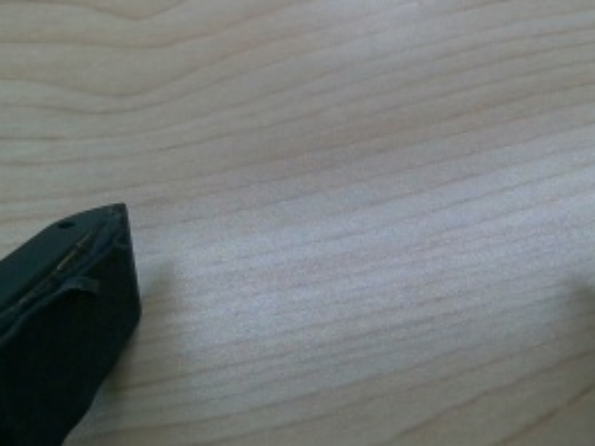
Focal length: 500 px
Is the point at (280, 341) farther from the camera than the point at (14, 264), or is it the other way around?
the point at (280, 341)

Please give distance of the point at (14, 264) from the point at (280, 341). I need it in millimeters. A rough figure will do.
approx. 46 mm

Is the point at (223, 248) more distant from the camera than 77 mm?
yes

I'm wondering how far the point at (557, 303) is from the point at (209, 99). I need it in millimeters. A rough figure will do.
approx. 86 mm

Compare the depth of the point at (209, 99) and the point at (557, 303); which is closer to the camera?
the point at (557, 303)

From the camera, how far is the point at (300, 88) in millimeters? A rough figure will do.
approx. 116 mm

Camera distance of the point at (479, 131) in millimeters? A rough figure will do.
approx. 108 mm

